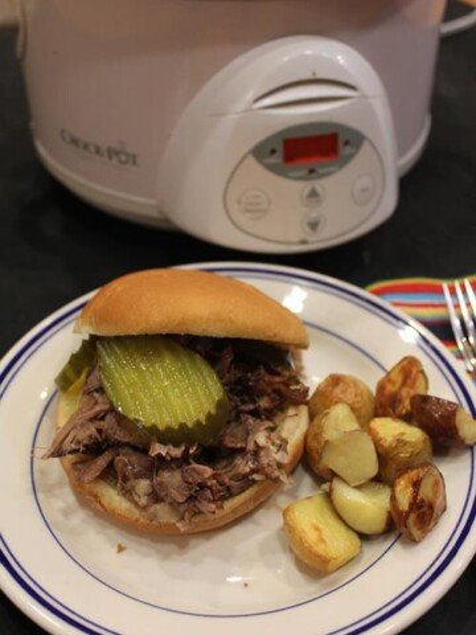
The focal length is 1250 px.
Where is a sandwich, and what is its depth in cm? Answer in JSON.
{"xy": [181, 401], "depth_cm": 54.6}
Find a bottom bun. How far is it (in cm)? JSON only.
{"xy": [165, 511], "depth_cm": 53.9}
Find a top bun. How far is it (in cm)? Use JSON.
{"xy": [189, 308], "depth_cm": 55.0}
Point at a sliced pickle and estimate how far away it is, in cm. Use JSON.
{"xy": [163, 388], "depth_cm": 54.9}
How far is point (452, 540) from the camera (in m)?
0.519
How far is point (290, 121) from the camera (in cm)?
59.6
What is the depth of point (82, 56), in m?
0.607
